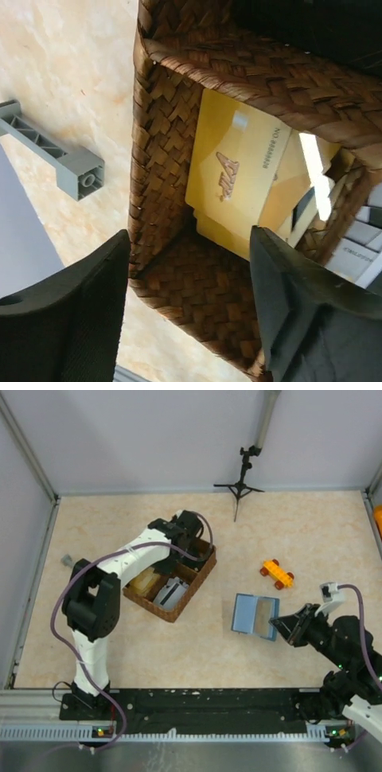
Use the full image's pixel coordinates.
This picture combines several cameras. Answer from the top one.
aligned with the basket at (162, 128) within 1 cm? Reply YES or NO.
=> NO
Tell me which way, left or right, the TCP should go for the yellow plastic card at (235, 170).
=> Right
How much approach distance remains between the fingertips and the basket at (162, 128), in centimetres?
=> 5.2 cm
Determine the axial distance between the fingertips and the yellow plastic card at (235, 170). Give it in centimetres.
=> 5.8 cm
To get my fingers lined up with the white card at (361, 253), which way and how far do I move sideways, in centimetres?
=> 8.9 cm right
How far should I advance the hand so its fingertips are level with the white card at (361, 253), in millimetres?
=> 11 mm
